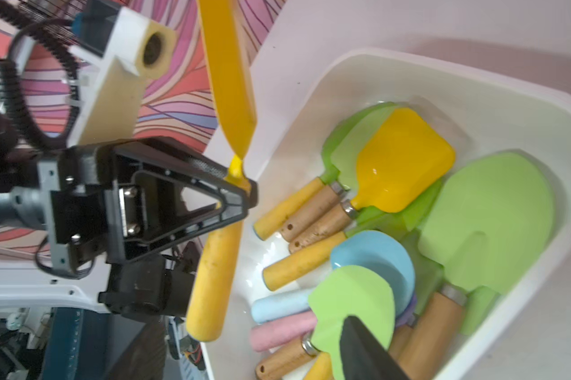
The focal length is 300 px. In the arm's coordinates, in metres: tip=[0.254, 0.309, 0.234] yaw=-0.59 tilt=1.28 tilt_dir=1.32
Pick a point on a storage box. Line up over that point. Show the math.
Storage box: pixel (533, 94)
Where the gripper would land: (439, 372)
Error right in the picture ≈ 0.104 m
Error up in the picture ≈ 0.125 m
Picture right, in the arm's axes = (cos(yaw), sin(yaw)) = (cos(-0.59), sin(-0.59)) = (0.831, -0.556)
Picture up, in the arm's axes = (-sin(yaw), cos(yaw)) = (0.556, 0.831)
Move = error right * picture right + error up * picture up = 0.104 * (0.831, -0.556) + 0.125 * (0.556, 0.831) = (0.156, 0.046) m
Goal = tip + move = (0.254, 0.309) + (0.156, 0.046) = (0.410, 0.355) m
Length of the move = sqrt(0.156^2 + 0.046^2) = 0.163 m
Lined up to begin with (within 0.02 m)? 0.163 >= 0.02, so no
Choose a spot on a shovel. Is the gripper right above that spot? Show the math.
Shovel: pixel (224, 57)
Where the gripper would land: (439, 372)
Error right in the picture ≈ 0.002 m
Error up in the picture ≈ 0.113 m
Picture right, in the arm's axes = (cos(yaw), sin(yaw)) = (cos(-0.59), sin(-0.59)) = (0.831, -0.556)
Picture up, in the arm's axes = (-sin(yaw), cos(yaw)) = (0.556, 0.831)
Move = error right * picture right + error up * picture up = 0.002 * (0.831, -0.556) + 0.113 * (0.556, 0.831) = (0.064, 0.093) m
Goal = tip + move = (0.254, 0.309) + (0.064, 0.093) = (0.318, 0.402) m
Length of the move = sqrt(0.064^2 + 0.093^2) = 0.113 m
Lined up (within 0.02 m)? 0.113 >= 0.02, so no
